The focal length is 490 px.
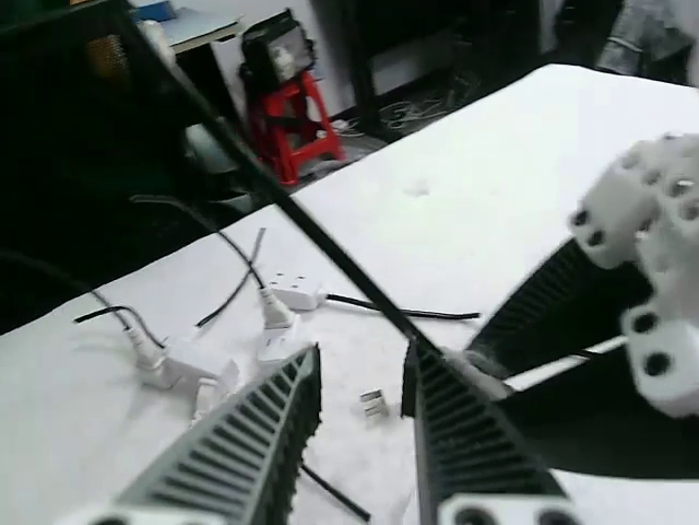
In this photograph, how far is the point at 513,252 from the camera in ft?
1.434

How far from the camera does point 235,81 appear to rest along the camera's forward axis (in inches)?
79.10

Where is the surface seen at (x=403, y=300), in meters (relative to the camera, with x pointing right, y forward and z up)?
(0.045, 0.415, -0.032)

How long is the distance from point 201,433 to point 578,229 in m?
0.111

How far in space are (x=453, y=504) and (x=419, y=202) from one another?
18.47 inches

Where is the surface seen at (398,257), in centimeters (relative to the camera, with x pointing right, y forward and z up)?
(4.5, 46.2, 0.5)

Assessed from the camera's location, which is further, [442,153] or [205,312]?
[442,153]

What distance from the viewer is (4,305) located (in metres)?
0.688

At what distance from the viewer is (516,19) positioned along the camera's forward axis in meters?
2.430

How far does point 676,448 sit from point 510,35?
2.764 meters

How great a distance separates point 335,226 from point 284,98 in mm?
1681

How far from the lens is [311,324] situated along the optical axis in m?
0.413

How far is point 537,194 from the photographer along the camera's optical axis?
0.499 metres

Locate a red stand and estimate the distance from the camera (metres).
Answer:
(293, 125), 2.186 metres

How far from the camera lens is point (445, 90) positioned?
279.9cm

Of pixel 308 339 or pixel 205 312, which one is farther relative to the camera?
pixel 205 312

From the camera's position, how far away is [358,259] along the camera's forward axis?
18.53 inches

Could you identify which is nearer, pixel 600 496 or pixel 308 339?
pixel 600 496
